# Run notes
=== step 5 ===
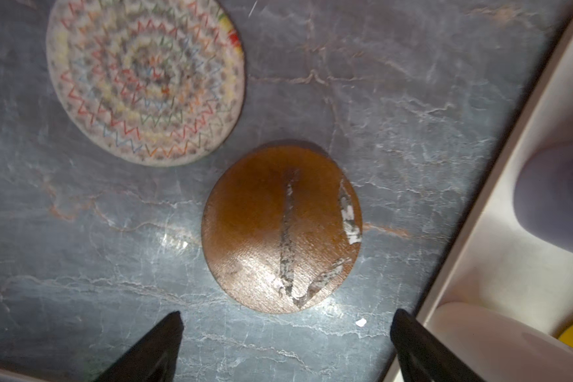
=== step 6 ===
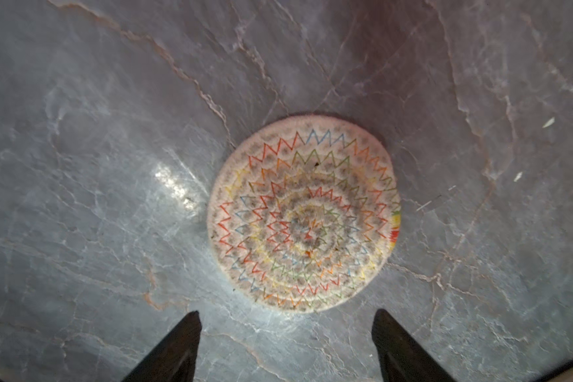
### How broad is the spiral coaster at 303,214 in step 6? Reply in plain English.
The spiral coaster at 303,214 in step 6: about 4.0 inches.

